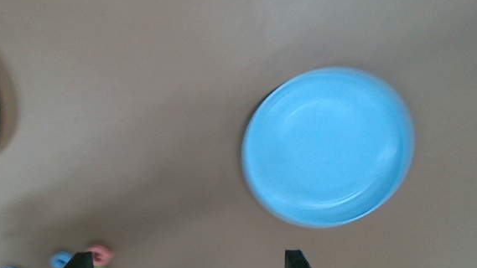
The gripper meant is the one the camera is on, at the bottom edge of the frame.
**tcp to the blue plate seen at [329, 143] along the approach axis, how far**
around 24.7 cm

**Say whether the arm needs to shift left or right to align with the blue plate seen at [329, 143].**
right

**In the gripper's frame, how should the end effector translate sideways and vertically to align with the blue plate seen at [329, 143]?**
right: 16.2 cm, up: 2.5 cm

